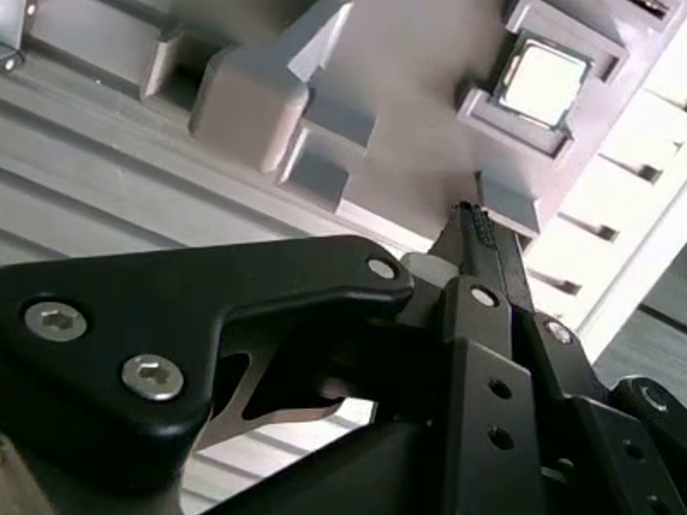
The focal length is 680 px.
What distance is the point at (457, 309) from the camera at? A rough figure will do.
about 4 in
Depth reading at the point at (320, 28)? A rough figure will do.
about 11 in
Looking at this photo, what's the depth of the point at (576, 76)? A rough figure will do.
about 12 in
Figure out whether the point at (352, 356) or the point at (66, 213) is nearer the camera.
the point at (352, 356)
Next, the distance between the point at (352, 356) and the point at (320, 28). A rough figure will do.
about 8 in
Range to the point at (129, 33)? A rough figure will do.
about 14 in
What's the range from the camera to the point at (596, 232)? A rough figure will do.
about 15 in
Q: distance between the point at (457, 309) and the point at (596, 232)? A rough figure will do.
about 11 in
